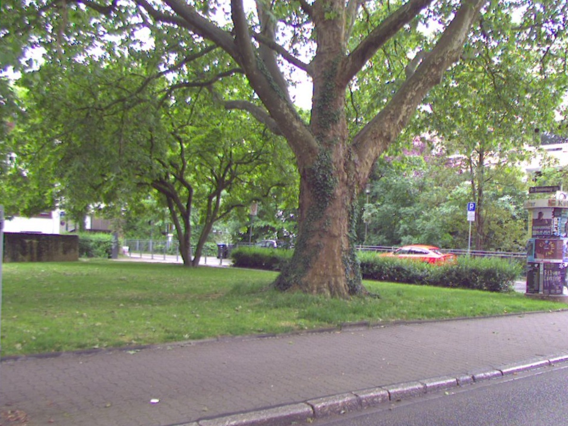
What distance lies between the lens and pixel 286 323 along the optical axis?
9.36m

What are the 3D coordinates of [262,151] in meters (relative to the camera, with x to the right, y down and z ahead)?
(-0.90, -2.55, 25.91)

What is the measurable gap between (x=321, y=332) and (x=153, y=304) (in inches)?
137

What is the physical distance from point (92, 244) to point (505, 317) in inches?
1067

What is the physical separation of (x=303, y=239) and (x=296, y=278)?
0.83m

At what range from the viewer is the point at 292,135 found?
11.8 m

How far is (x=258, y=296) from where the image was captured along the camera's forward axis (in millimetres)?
11732

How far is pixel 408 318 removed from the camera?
1078cm

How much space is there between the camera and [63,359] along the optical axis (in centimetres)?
680

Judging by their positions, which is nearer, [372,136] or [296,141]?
[296,141]

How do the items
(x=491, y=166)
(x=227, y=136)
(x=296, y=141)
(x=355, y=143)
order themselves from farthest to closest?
(x=491, y=166), (x=227, y=136), (x=355, y=143), (x=296, y=141)

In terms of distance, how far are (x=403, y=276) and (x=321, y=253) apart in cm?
1135

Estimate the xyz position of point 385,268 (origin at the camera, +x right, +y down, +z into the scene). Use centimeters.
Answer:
(404, 215, 2329)

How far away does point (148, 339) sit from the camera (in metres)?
7.87

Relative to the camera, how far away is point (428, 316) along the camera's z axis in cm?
1125

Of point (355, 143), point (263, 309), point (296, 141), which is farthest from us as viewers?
point (355, 143)

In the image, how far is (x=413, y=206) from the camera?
3305cm

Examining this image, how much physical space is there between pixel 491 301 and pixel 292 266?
16.3 ft

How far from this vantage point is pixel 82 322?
8.48 meters

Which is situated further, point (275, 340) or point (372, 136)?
point (372, 136)

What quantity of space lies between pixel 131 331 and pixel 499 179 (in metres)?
28.8

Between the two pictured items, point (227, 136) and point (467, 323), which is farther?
point (227, 136)

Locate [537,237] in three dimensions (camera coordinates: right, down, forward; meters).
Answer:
(7.10, 0.67, 16.17)
